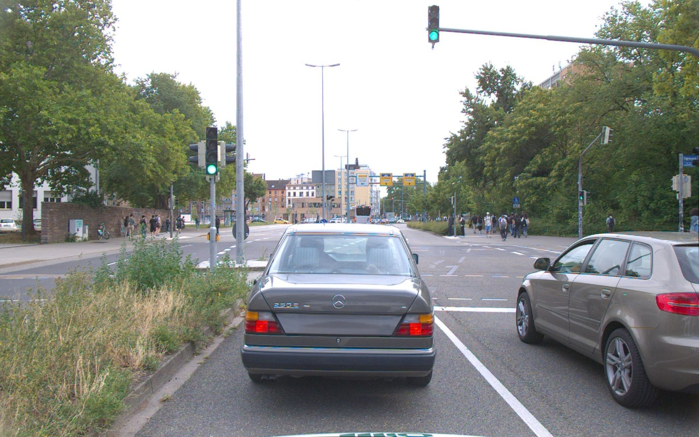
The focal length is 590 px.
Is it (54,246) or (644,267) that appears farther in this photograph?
(54,246)

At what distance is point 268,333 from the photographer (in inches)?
176

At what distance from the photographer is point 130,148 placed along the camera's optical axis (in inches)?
1379

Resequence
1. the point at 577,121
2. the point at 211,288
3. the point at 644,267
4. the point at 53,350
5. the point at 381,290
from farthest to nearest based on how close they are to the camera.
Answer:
1. the point at 577,121
2. the point at 211,288
3. the point at 644,267
4. the point at 53,350
5. the point at 381,290

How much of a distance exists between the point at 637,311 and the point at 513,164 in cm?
5440

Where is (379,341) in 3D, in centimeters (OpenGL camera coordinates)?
(19, -90, -439)

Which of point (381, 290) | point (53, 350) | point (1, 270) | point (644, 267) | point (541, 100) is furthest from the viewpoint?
point (541, 100)

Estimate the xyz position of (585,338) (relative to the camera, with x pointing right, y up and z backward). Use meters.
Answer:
(2.30, -1.17, -5.87)

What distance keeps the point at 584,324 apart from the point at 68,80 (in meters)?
38.4

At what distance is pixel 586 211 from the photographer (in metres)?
42.6

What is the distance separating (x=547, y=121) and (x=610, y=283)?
46605 mm

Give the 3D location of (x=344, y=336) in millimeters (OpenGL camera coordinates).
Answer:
(-79, -870, -4417)

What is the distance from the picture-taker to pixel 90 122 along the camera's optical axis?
3403cm

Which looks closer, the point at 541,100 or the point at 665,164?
the point at 665,164

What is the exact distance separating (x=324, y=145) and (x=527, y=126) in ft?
58.0

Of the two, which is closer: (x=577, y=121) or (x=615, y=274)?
(x=615, y=274)

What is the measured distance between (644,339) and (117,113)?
36773mm

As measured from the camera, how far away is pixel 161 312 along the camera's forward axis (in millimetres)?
6209

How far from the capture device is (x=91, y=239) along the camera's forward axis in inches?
1576

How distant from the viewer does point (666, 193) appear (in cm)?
3922

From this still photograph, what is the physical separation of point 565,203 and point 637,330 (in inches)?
1620

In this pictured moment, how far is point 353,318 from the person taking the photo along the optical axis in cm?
438

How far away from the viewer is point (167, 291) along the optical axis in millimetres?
7570
